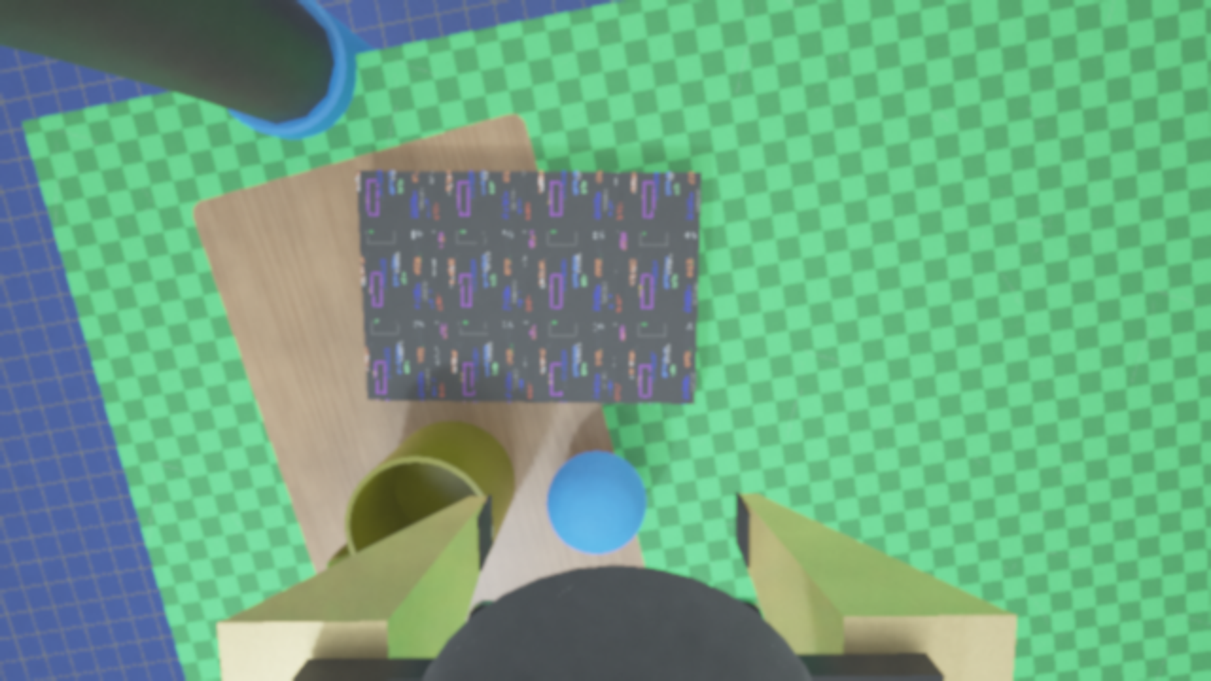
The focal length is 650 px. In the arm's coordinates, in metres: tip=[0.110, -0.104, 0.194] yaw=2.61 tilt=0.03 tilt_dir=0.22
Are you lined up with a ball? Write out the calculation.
Ball: pixel (596, 502)
Where the gripper would land: (618, 351)
Gap right in the picture: about -0.015 m
Gap up in the picture: about -0.087 m
Picture right, in the arm's axes = (cos(yaw), sin(yaw)) = (cos(2.61), sin(2.61)) = (-0.862, 0.507)
Picture up, in the arm's axes = (-sin(yaw), cos(yaw)) = (-0.507, -0.862)
Move = gap right * picture right + gap up * picture up = -0.015 * (-0.862, 0.507) + (-0.087) * (-0.507, -0.862) = (0.057, 0.067) m
Target = tip + move = (0.110, -0.104) + (0.057, 0.067) = (0.167, -0.037) m
Length of the move = sqrt(0.057^2 + 0.067^2) = 0.088 m
Lined up (within 0.02 m)? 0.088 >= 0.02, so no
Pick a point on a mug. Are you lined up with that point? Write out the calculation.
Mug: pixel (428, 483)
Where the gripper would land: (618, 351)
Gap right in the picture: about -0.138 m
Gap up in the picture: about -0.096 m
Picture right, in the arm's axes = (cos(yaw), sin(yaw)) = (cos(2.61), sin(2.61)) = (-0.862, 0.507)
Picture up, in the arm's axes = (-sin(yaw), cos(yaw)) = (-0.507, -0.862)
Move = gap right * picture right + gap up * picture up = -0.138 * (-0.862, 0.507) + (-0.096) * (-0.507, -0.862) = (0.168, 0.013) m
Target = tip + move = (0.110, -0.104) + (0.168, 0.013) = (0.278, -0.091) m
Length of the move = sqrt(0.168^2 + 0.013^2) = 0.169 m
Lined up (within 0.02 m)? 0.169 >= 0.02, so no
